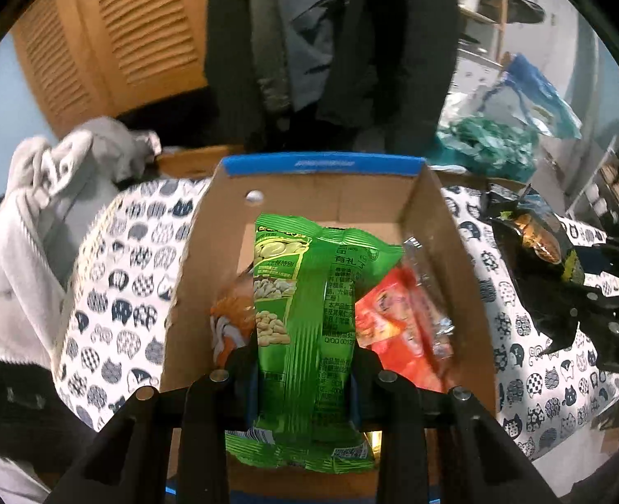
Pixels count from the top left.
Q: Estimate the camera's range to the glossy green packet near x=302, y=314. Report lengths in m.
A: 0.092 m
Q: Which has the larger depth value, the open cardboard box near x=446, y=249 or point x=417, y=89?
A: point x=417, y=89
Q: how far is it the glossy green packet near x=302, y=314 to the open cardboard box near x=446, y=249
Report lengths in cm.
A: 17.6 cm
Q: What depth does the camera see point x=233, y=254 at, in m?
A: 0.288 m
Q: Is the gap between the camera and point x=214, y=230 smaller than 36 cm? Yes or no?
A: yes
